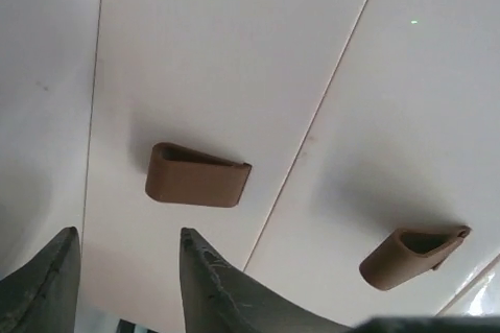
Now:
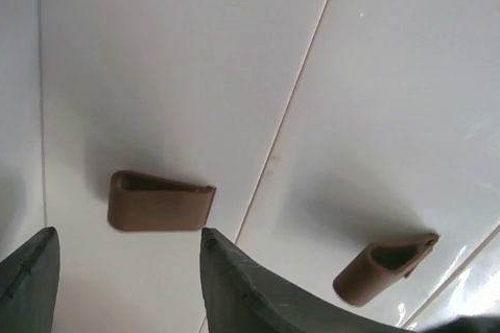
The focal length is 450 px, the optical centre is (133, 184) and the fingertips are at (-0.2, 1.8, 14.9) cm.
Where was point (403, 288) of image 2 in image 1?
[431, 279]
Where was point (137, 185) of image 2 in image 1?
[177, 156]
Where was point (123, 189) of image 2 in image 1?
[164, 159]
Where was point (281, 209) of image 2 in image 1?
[314, 190]
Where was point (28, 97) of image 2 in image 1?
[82, 72]
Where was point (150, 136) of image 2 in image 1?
[193, 112]
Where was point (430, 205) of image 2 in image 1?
[463, 196]
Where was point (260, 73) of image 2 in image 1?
[302, 54]
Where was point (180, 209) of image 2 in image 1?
[215, 183]
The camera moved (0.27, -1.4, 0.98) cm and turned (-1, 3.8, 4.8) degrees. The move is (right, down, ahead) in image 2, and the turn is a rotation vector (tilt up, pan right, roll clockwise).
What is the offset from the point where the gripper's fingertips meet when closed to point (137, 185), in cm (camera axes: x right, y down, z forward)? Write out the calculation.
Same point in image 1: (177, 156)
Lens distortion: small
With the camera's turn undone = (177, 156) rotated by (1, -3.8, -4.8) degrees = (144, 146)
Parallax in y = 146 - 185 = -39 px
Pixels from centre = 146 - 184 = -38 px
Depth = (focal length * move down - pixels from centre * move ahead) / parallax = (450 * (-1.4) - (-38) * 0.98) / (-39) = (-630 - (-37.24)) / (-39) = -592.76 / (-39) = 15.2 cm
Right of the camera = (x - centre x) * depth / focal length = (137 - 133) * 15.2 / 450 = 0.1 cm
Down from the camera = (y - centre y) * depth / focal length = (185 - 184) * 15.2 / 450 = 0.0 cm
Offset = (right, down, depth) - fingertips = (0.1, 0.0, 15.2) - (-0.2, 1.8, 14.9) = (0.3, -1.8, 0.3) cm
Between the fingers? no
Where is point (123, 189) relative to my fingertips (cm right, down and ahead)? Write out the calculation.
Same point in image 1: (164, 159)
Lens distortion: small
With the camera's turn undone = (164, 159) rotated by (1, -3.8, -4.8) degrees = (132, 150)
Parallax in y = 150 - 189 = -39 px
Pixels from centre = 150 - 184 = -34 px
Depth = (focal length * move down - pixels from centre * move ahead) / parallax = (450 * (-1.4) - (-34) * 0.98) / (-39) = (-630 - (-33.32)) / (-39) = -596.68 / (-39) = 15.3 cm
Right of the camera = (x - centre x) * depth / focal length = (123 - 133) * 15.3 / 450 = -0.3 cm
Down from the camera = (y - centre y) * depth / focal length = (189 - 184) * 15.3 / 450 = 0.2 cm
Offset = (right, down, depth) - fingertips = (-0.3, 0.2, 15.3) - (-0.2, 1.8, 14.9) = (-0.1, -1.6, 0.4) cm
Between the fingers? maybe
